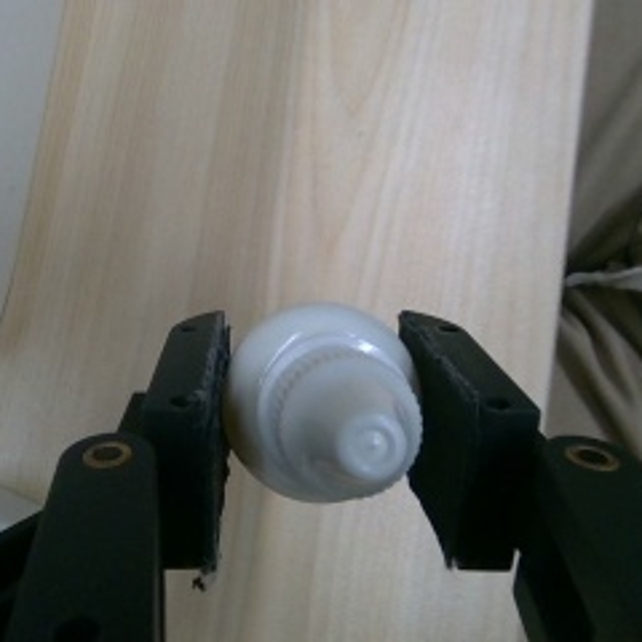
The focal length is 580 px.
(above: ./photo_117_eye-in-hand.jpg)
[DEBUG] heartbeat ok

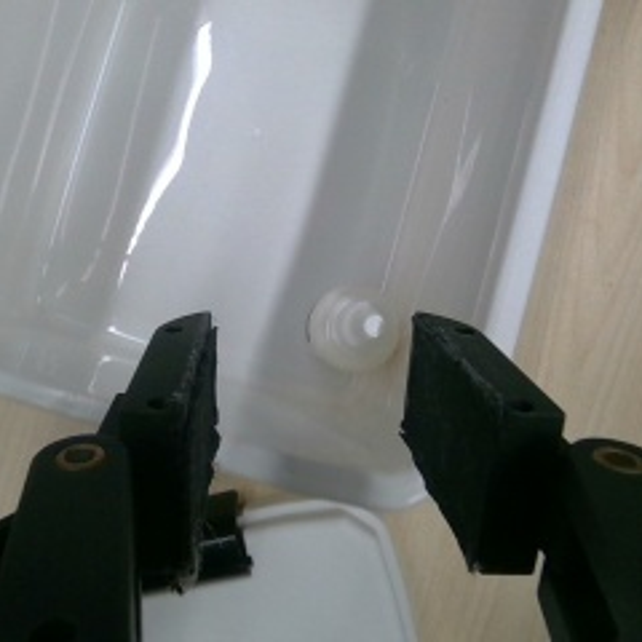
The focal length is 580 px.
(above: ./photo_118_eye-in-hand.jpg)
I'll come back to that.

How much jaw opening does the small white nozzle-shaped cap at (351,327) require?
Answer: 3.8 centimetres.
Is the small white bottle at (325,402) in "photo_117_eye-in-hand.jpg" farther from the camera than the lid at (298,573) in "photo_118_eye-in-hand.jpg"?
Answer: No.
